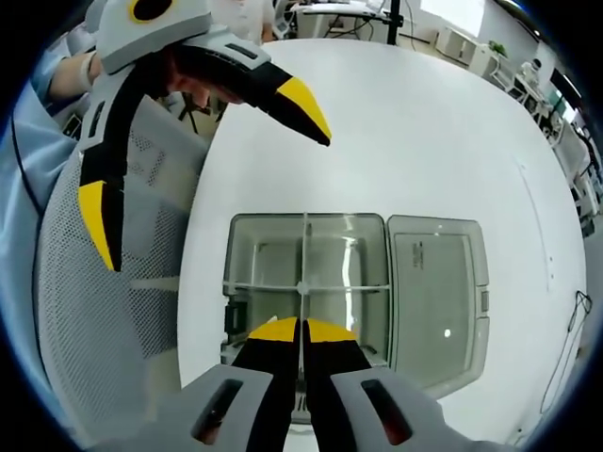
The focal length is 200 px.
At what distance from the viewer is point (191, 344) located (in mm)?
158

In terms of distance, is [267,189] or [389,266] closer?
[389,266]

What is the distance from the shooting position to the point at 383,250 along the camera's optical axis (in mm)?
140

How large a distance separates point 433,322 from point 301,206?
0.165 meters

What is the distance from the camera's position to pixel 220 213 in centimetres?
20.4

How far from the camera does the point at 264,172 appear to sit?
217 mm

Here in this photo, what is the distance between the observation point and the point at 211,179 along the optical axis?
0.728 ft

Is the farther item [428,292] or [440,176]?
[440,176]

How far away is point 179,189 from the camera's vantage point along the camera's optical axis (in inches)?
8.64

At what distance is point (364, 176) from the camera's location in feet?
0.672

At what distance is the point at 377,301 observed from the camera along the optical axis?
14.2 centimetres

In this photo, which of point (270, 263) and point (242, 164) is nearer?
point (270, 263)

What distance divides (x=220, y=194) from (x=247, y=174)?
3.8 centimetres

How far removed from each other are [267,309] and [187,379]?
0.130 meters

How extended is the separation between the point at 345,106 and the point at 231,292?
0.280 m

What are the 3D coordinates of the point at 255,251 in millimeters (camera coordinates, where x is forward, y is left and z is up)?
(186, 44, -20)

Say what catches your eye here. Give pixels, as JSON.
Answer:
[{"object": "grey mesh chair", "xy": [142, 283]}]

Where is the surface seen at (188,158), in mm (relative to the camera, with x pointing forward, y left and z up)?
(223, 150, 96)
